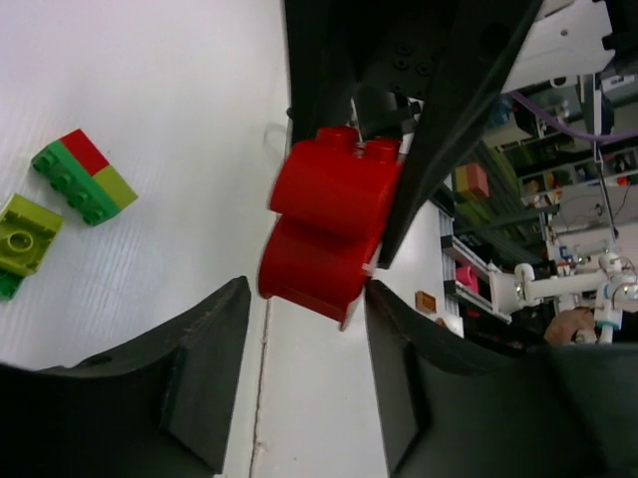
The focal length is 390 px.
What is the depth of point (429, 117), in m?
0.123
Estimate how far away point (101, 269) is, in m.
0.304
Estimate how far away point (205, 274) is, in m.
0.380
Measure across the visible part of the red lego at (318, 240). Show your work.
Real span ~ 6.0 cm
Edge pixels: (300, 304), (352, 129)
Apparent span = sqrt((352 - 300)**2 + (304 - 129)**2) = 183 px
